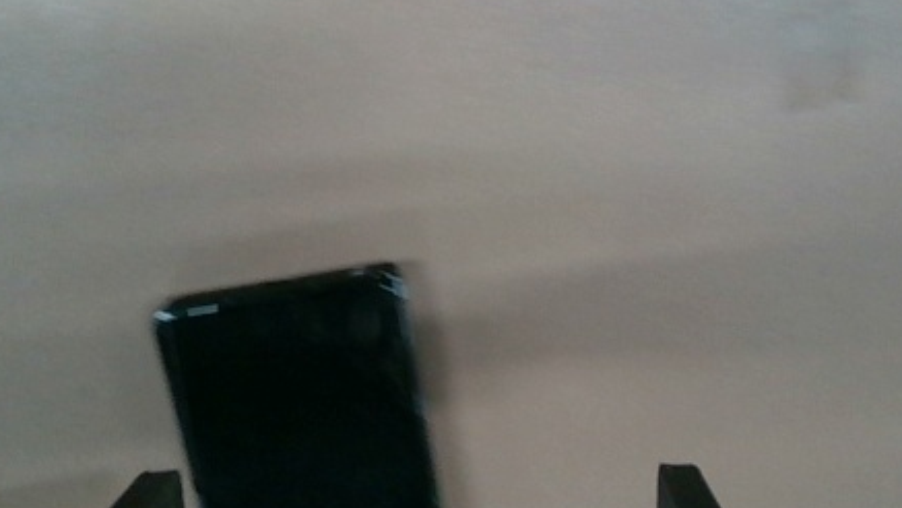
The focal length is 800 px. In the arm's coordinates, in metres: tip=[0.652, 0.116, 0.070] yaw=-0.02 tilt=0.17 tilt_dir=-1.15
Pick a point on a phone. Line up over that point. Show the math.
Phone: pixel (292, 376)
Where the gripper would land: (421, 327)
Offset right in the picture: about -0.037 m
Offset up in the picture: about -0.009 m
Picture right, in the arm's axes = (cos(yaw), sin(yaw)) = (cos(-0.02), sin(-0.02)) = (1.000, -0.020)
Picture up, in the arm's axes = (-sin(yaw), cos(yaw)) = (0.020, 1.000)
Move = offset right * picture right + offset up * picture up = -0.037 * (1.000, -0.020) + (-0.009) * (0.020, 1.000) = (-0.037, -0.008) m
Goal = tip + move = (0.652, 0.116) + (-0.037, -0.008) = (0.615, 0.108) m
Length of the move = sqrt((-0.037)^2 + (-0.008)^2) = 0.038 m
Lined up already (within 0.02 m)? 0.038 >= 0.02, so no
